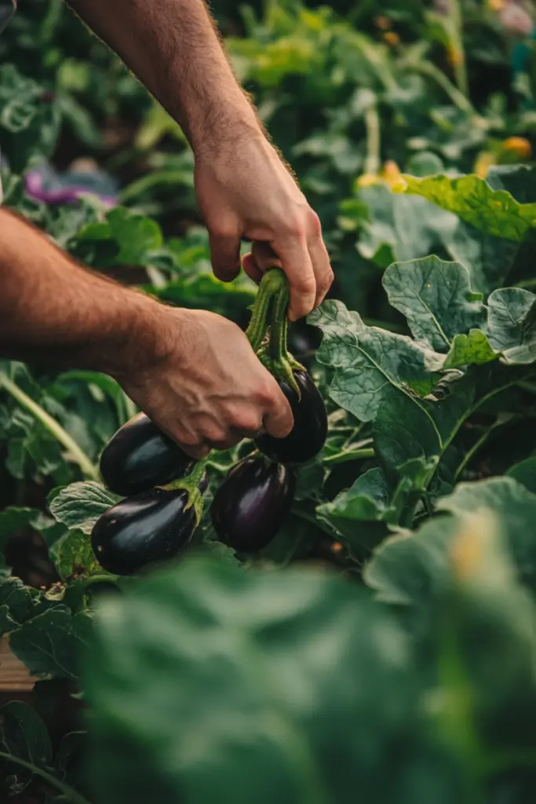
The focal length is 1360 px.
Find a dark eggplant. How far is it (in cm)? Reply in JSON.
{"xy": [143, 530], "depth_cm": 101.7}
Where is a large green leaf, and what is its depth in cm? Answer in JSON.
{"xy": [370, 360], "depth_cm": 108.6}
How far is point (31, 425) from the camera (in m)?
1.307
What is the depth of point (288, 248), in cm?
103.3
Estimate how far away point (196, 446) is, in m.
1.014
